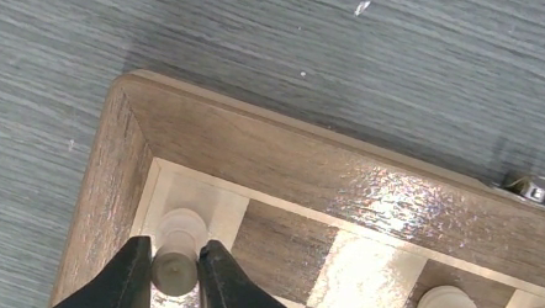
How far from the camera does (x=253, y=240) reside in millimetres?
177

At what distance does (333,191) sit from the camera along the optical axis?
17.5cm

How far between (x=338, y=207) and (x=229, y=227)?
0.116ft

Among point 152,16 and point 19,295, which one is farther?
point 19,295

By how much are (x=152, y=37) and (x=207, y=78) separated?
0.02 meters

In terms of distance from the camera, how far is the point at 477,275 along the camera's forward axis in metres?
0.18

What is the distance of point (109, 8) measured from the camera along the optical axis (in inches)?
7.15

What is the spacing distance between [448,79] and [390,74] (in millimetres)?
19

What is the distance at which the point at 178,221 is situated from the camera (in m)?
0.16

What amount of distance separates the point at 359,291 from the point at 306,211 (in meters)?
0.03

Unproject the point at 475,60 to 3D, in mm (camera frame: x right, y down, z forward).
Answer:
(66, -31, 194)

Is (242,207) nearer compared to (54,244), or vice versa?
(242,207)

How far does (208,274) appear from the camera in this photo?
11.2 cm

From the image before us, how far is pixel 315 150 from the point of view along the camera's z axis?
17.2cm

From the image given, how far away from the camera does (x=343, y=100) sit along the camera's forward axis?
19.4 cm

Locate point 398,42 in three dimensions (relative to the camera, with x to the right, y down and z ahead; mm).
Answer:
(41, -37, 191)

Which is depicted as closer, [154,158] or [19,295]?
[154,158]

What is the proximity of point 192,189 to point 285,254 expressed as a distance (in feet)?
0.12

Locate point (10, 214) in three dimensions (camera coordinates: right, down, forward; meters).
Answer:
(-0.103, 0.024, 0.196)

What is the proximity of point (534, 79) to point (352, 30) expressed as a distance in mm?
63

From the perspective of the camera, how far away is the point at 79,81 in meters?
0.19
